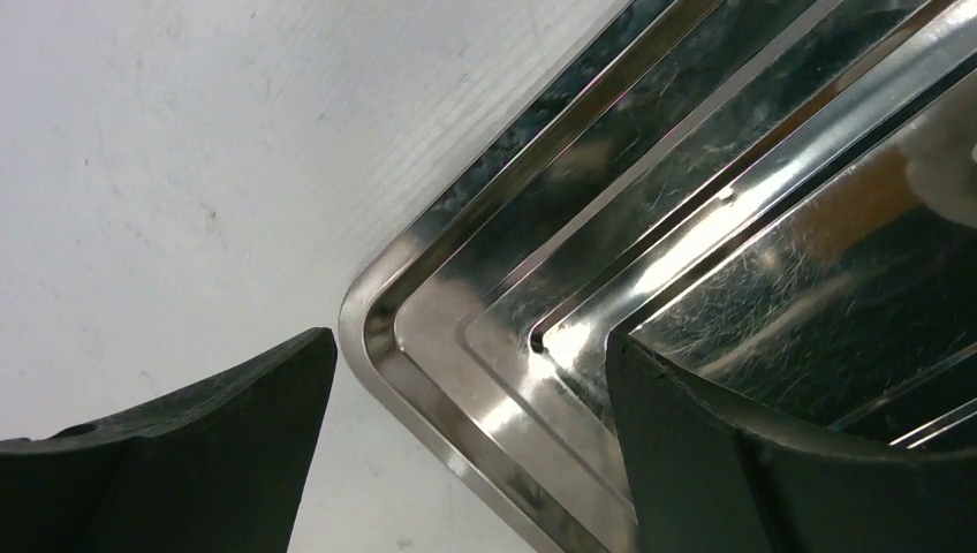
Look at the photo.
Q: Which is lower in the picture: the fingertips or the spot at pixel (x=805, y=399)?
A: The spot at pixel (x=805, y=399).
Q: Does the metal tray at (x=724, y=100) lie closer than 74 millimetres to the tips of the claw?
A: No.
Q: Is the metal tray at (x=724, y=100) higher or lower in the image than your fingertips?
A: Higher.
